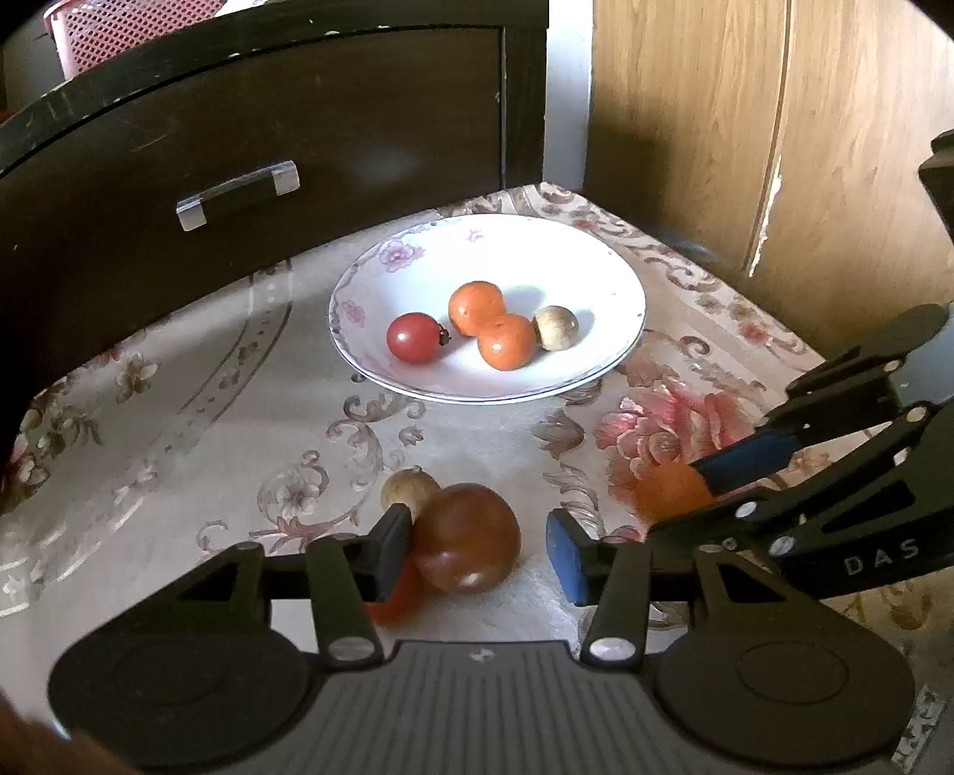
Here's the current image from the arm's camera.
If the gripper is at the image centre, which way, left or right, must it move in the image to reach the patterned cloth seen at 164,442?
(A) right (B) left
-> B
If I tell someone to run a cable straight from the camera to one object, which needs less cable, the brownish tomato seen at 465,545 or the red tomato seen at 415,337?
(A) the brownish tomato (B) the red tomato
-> A
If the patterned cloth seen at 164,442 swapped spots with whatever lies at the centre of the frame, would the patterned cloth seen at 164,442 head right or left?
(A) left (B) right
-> B
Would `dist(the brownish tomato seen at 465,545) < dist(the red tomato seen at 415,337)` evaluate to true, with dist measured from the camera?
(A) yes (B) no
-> A
